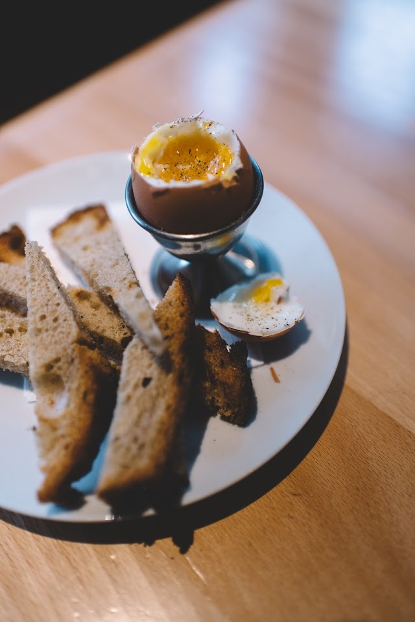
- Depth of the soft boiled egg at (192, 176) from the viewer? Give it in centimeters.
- around 23.0 centimeters
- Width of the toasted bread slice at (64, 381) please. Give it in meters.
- around 0.029 meters
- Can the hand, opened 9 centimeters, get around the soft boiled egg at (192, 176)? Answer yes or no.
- yes
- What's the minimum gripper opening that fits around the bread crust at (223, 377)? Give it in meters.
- around 0.020 meters
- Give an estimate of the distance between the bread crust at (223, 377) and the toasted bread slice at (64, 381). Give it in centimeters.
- around 5.6 centimeters
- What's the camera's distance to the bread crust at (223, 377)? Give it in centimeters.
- around 21.7 centimeters
